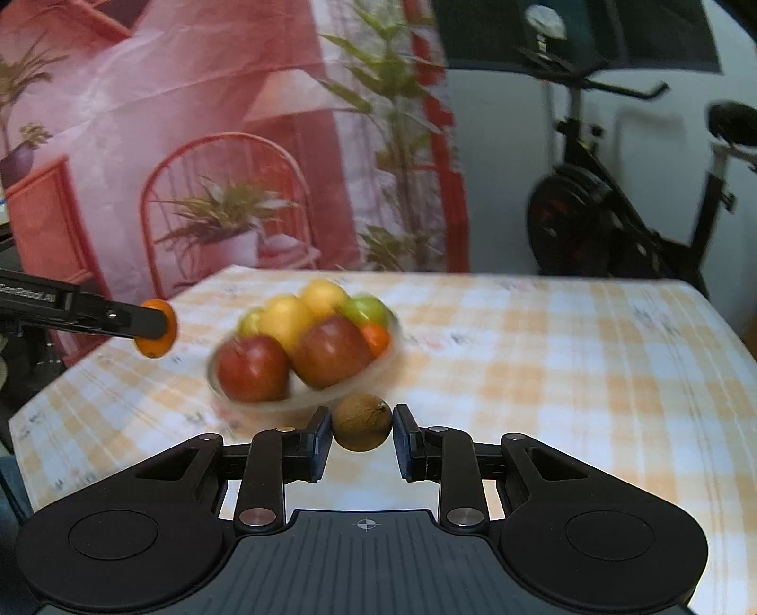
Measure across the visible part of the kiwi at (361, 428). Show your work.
True size ≈ 2.4 cm
Edge pixels: (361, 393), (361, 451)
Apparent size = 451 − 393 = 58 px
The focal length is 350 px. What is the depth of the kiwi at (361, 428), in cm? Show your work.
Depth = focal length × true size / apparent size = 350 × 2.4 / 58 = 14.5 cm
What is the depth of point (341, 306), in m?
0.357
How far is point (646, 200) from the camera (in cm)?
94.3
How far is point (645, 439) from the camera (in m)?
0.176
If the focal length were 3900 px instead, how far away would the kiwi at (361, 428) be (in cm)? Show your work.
Depth = focal length × true size / apparent size = 3900 × 2.4 / 58 = 161.4 cm
